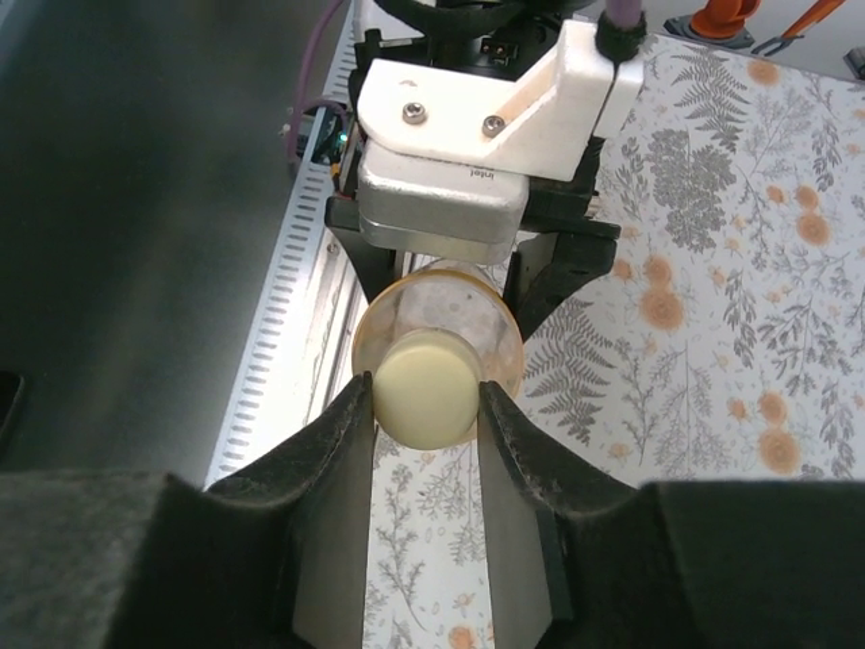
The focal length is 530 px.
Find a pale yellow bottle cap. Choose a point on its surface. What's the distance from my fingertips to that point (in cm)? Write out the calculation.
Where the fingertips would meet: at (428, 391), depth: about 14.9 cm
Pale yellow bottle cap: at (426, 392), depth: about 14.1 cm
Forward = object depth - fingertip depth = 14.1 - 14.9 = -0.8 cm
Right of the fingertips: about -0.1 cm
Down from the fingertips: about -0.1 cm
Total distance = sqrt(forward^2 + right^2 + down^2) = sqrt((-0.8)^2 + (-0.1)^2 + (-0.1)^2) = 0.8 cm
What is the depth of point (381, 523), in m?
0.446
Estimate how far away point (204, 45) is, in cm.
57.0
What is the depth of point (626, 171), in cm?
58.6
